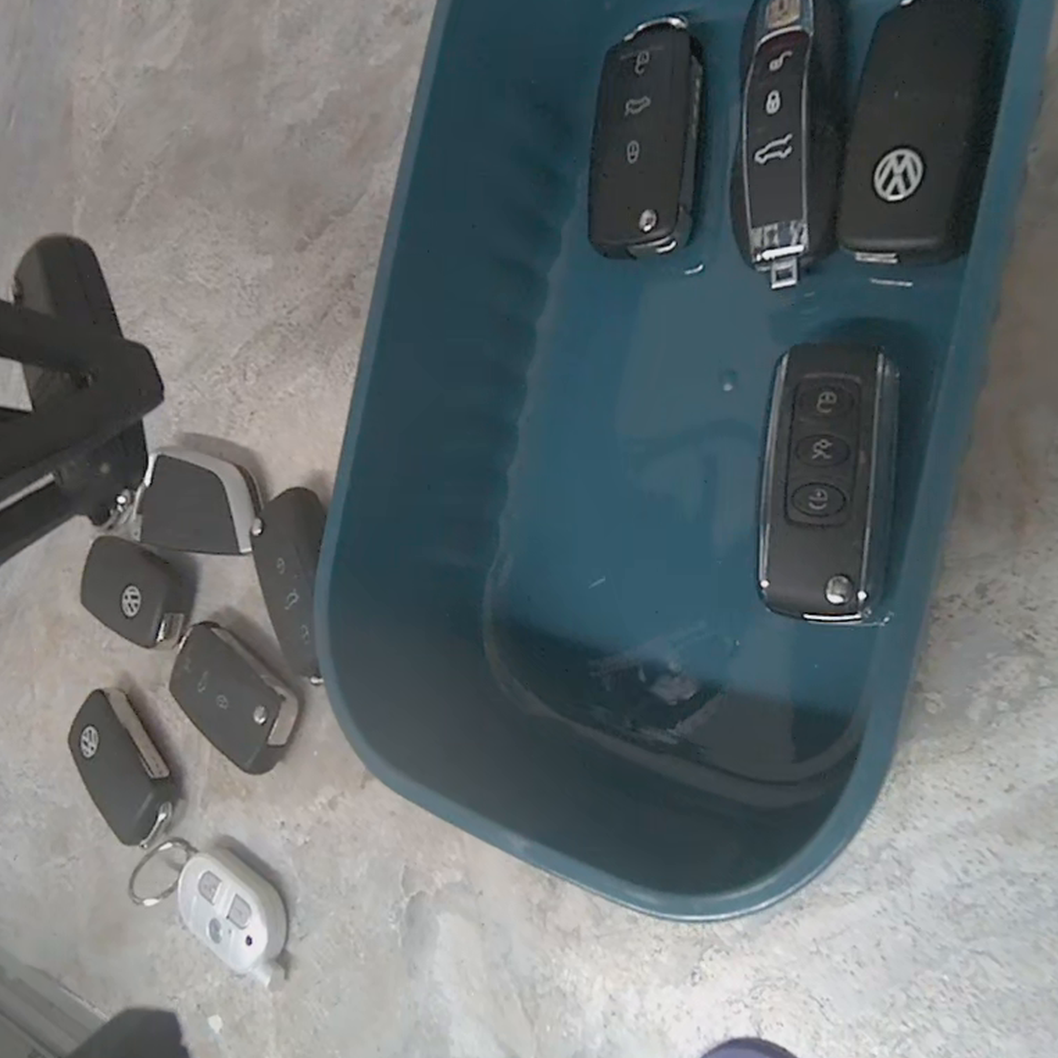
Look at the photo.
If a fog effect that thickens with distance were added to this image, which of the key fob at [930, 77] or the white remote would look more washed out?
the white remote

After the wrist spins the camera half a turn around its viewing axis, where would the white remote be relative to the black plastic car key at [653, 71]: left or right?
right

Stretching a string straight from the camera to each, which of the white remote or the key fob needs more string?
the white remote

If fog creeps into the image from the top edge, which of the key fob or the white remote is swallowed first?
the key fob

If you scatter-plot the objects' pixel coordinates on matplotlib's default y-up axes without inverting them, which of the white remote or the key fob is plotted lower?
the key fob

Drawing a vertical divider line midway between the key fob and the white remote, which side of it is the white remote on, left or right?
left

